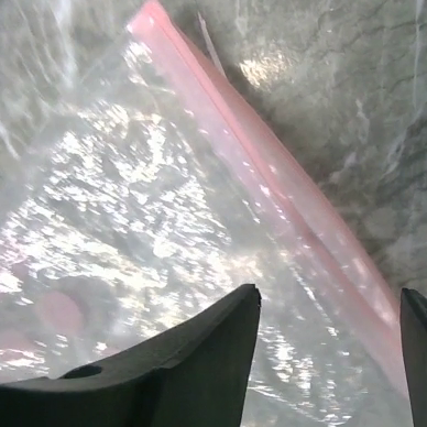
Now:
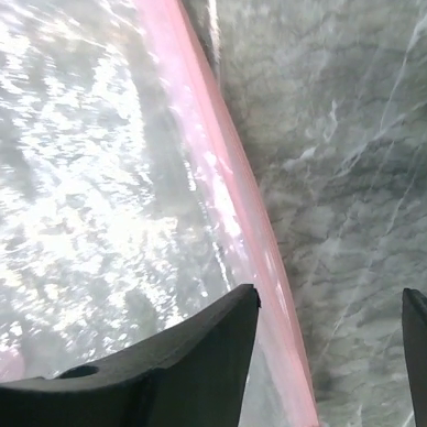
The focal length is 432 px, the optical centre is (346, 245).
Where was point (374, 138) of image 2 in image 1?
[412, 121]
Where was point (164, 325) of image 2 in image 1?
[273, 356]
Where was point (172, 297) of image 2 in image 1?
[275, 327]
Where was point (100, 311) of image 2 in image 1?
hidden
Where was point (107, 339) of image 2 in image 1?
hidden
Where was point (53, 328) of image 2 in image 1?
hidden
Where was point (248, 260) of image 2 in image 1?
[327, 279]
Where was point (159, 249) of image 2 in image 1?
hidden
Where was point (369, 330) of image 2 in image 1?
out of view
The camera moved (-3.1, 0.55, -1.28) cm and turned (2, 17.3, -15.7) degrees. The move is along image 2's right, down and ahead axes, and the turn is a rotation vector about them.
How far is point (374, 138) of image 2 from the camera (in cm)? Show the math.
Match in image 1: (412, 121)
Lens distortion: small
Without the rotation = (412, 121) rotated by (-2, -17.3, 15.7) degrees = (311, 143)
Disparity in x = 311 - 374 = -63 px
Pixels from centre = 311 - 346 = -35 px
Depth = (focal length × move right - pixels from centre × move ahead) / disparity = (432 × (-3.1) - (-35) × (-1.28)) / (-63) = (-1339.2 - 44.8) / (-63) = -1384 / (-63) = 22.0 cm
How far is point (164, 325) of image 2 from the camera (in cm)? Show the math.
Match in image 1: (273, 356)
Lens distortion: small
Without the rotation = (273, 356) rotated by (-2, -17.3, 15.7) degrees = (92, 340)
Disparity in x = 92 - 164 = -72 px
Pixels from centre = 92 - 346 = -254 px
Depth = (focal length × move right - pixels from centre × move ahead) / disparity = (432 × (-3.1) - (-254) × (-1.28)) / (-72) = (-1339.2 - 325.12) / (-72) = -1664.32 / (-72) = 23.1 cm
